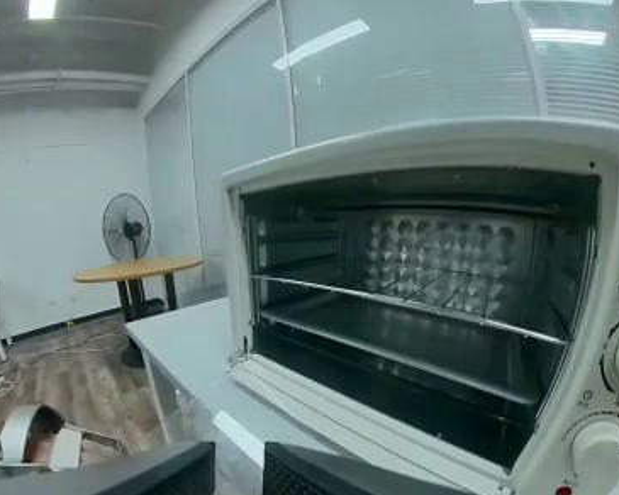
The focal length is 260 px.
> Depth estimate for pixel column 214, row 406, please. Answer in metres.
About 0.249 metres from the camera.
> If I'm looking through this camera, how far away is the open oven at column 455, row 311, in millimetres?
That's 375 millimetres.
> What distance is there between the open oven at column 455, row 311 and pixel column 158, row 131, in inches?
Straight line: 122.7 inches.
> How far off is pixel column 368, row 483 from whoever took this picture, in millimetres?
I'd estimate 51 millimetres.
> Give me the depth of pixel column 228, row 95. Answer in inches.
The depth is 68.1 inches.
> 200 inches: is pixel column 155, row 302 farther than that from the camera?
no
